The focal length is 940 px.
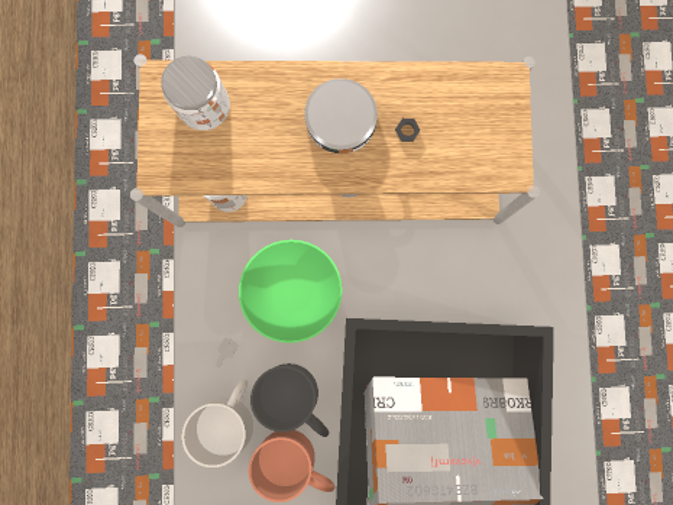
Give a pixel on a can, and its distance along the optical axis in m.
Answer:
(340, 116), 1.090 m

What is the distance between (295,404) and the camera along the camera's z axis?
4.508 feet

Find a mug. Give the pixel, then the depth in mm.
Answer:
(285,468), 1367 mm

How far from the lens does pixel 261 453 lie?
1.37 meters

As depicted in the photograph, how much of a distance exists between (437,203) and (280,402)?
368 millimetres

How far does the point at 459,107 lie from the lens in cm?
112.5

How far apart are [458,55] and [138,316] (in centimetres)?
95.5

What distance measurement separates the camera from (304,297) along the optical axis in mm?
1387

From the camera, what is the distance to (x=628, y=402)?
1989 millimetres

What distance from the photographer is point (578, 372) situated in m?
1.37

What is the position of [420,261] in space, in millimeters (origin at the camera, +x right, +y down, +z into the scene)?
(125, 13, 1392)

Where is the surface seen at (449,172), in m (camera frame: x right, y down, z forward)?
(0.135, -0.095, 1.118)

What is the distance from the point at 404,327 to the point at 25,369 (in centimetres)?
86.2

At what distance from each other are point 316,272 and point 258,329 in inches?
4.69

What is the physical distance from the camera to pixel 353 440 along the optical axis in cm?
136.9

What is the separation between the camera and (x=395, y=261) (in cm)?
139.3
